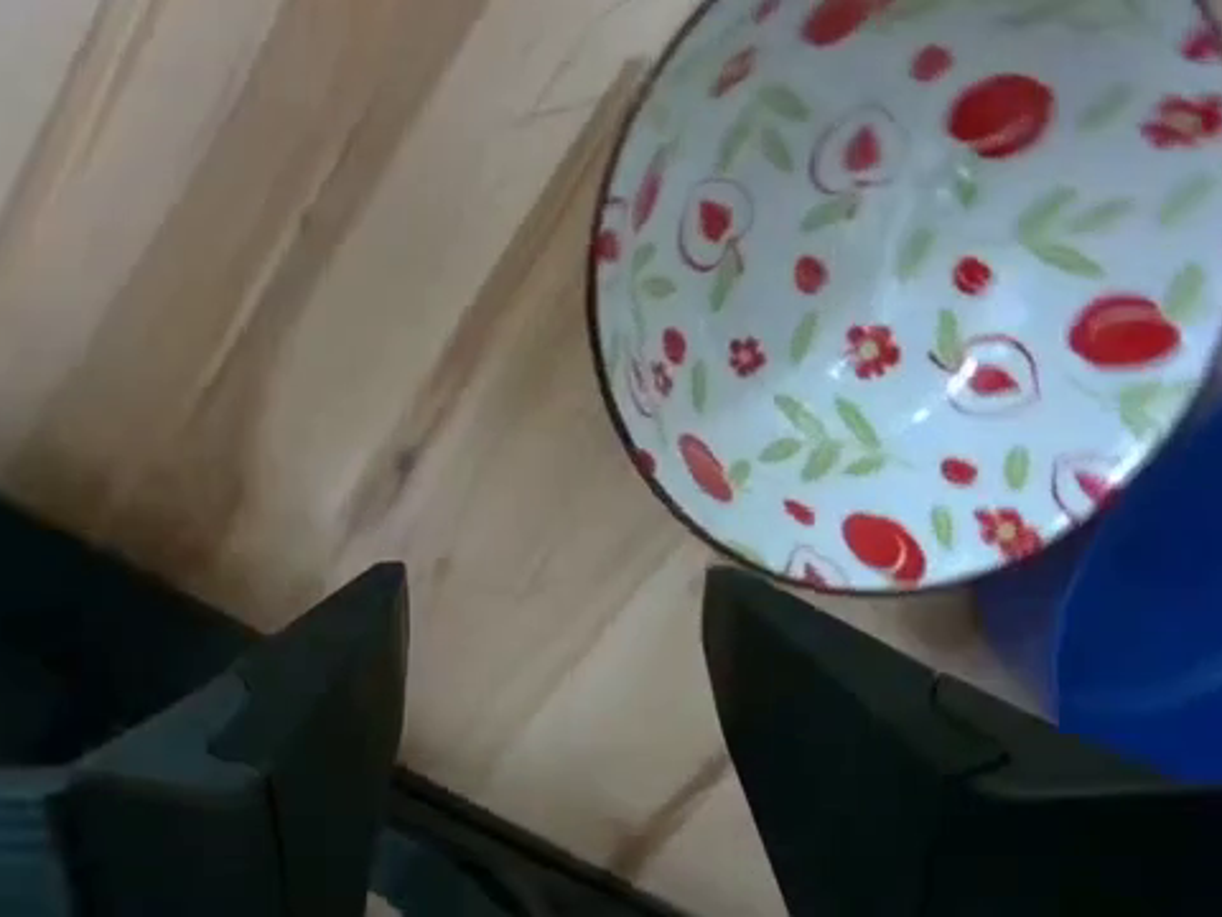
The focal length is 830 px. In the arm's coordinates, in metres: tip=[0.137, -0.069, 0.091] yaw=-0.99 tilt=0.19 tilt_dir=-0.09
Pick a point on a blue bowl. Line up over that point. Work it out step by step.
Blue bowl: at (1141, 620)
Spot straight below the gripper: (486, 458)
Error right in the image ~ 0.174 m
Error up in the image ~ -0.044 m
Image right, in the arm's axes = (cos(yaw), sin(yaw)) = (cos(-0.99), sin(-0.99)) = (0.549, -0.836)
Image up, in the arm's axes = (-sin(yaw), cos(yaw)) = (0.836, 0.549)
Move = error right * image right + error up * image up = 0.174 * (0.549, -0.836) + (-0.044) * (0.836, 0.549) = (0.059, -0.170) m
New position = tip + move = (0.137, -0.069) + (0.059, -0.170) = (0.196, -0.239) m
Distance to move = sqrt(0.059**2 + (-0.170)**2) = 0.180 m
Lined up to begin with (within 0.02 m)? 0.180 >= 0.02, so no
